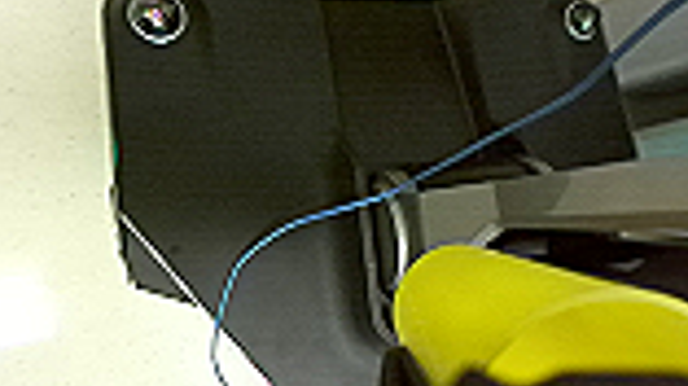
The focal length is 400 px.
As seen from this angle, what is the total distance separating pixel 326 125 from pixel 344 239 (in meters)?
0.121

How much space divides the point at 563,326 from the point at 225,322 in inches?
11.40

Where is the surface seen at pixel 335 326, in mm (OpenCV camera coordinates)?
(-8, 127, 377)

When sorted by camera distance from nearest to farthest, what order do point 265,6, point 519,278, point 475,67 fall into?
point 519,278 → point 265,6 → point 475,67

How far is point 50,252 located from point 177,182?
0.370 m

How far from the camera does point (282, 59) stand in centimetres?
42.1

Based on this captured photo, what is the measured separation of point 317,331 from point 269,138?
194 mm

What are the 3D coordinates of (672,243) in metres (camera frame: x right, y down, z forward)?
(0.182, 0.028, 0.221)

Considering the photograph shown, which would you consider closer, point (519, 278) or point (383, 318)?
point (519, 278)

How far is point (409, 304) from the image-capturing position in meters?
0.161

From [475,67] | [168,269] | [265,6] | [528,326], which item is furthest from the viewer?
[475,67]

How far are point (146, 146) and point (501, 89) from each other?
41.3 cm

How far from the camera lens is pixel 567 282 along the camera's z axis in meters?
0.120

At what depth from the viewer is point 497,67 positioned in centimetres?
50.3

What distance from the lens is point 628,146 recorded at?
54.6cm

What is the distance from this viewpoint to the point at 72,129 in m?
0.627

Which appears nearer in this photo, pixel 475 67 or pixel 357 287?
pixel 357 287

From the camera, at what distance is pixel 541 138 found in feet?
1.650

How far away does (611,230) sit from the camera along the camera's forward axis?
200mm

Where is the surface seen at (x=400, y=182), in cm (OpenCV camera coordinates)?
(4.9, -1.0, 34.4)

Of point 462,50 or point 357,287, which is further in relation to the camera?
point 462,50

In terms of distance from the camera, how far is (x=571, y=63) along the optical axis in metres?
0.538

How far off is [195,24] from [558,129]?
0.452m
